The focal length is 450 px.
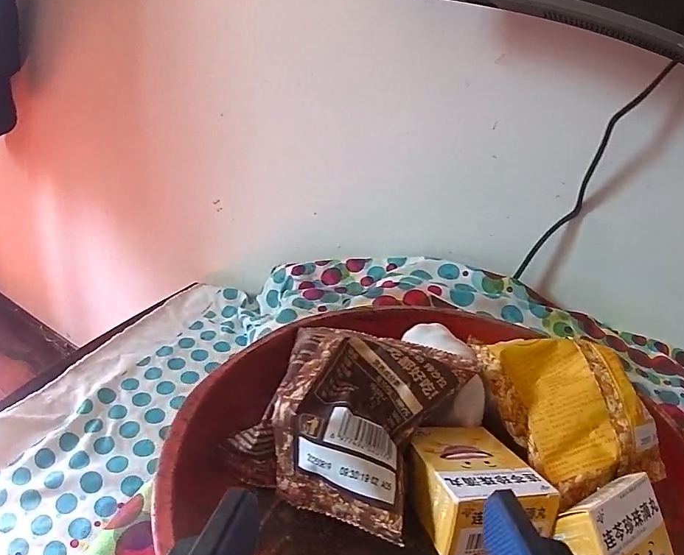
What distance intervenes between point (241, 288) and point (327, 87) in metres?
0.341

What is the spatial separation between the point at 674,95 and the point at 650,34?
105 mm

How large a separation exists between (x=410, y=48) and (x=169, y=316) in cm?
48.6

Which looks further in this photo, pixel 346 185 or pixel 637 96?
pixel 346 185

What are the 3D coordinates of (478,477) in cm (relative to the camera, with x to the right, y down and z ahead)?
(5.9, 8.5, 17.4)

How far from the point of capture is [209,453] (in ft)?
0.714

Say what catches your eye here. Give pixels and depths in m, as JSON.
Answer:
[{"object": "brown snack packet", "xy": [354, 424], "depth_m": 0.188}, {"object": "yellow packet", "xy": [567, 410], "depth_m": 0.214}, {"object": "red round basin", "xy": [171, 454], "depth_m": 0.184}]

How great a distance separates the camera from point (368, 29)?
484 millimetres

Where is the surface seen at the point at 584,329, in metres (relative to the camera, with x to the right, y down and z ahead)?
(0.258, 0.046, 0.432)

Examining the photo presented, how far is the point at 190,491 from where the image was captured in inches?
7.26

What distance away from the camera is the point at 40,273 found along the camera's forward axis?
3.601ft

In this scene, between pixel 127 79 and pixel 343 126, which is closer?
pixel 343 126

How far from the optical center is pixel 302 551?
18.5cm

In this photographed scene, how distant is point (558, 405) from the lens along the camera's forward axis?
219 mm

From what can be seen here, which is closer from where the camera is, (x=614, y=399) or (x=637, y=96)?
(x=614, y=399)

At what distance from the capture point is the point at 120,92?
0.710 m

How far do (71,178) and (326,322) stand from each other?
0.848 m

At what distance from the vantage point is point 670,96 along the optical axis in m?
0.347
